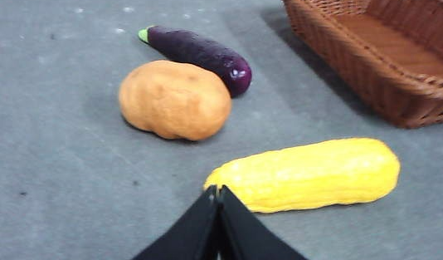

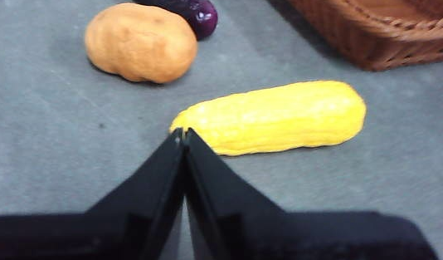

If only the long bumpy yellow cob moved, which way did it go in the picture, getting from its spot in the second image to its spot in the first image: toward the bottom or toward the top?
toward the bottom
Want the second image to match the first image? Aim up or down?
up
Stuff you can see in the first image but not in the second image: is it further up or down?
up
